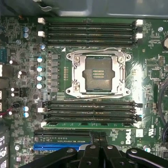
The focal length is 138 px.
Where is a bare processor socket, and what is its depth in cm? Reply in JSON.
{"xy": [98, 74], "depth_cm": 22.2}
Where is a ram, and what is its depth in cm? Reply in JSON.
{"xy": [90, 123], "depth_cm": 21.1}
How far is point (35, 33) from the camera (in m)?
0.22
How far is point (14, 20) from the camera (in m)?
0.22
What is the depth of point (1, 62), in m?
0.22
